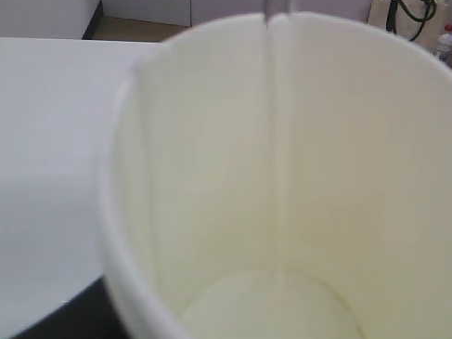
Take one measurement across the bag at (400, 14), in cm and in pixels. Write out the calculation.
Actual size ≈ 33.0 cm
Endpoints: (372, 7), (444, 25)
Apparent size = √((444 - 372)² + (25 - 7)²) = 74 px
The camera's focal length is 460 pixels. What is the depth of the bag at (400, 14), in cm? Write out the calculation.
Distance = focal length × actual size / apparent size = 460 × 33.0 / 74 = 205.1 cm
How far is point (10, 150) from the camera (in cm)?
31.9
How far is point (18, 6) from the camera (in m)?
1.101
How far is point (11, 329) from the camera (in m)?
0.222
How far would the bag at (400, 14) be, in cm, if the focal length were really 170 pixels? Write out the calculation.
Distance = focal length × actual size / apparent size = 170 × 33.0 / 74 = 75.8 cm
